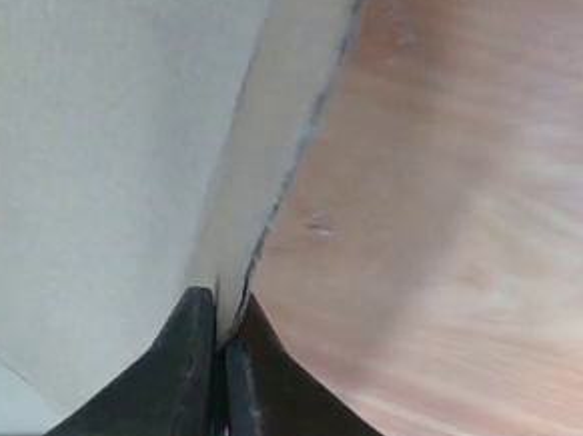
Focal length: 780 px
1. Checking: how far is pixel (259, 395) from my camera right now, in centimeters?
9.4 cm
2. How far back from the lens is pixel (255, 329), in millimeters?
121 mm
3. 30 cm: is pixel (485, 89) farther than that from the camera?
nope
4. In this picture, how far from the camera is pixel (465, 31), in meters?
0.220 m
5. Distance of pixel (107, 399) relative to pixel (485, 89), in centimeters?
16.3 cm
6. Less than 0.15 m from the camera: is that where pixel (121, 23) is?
nope
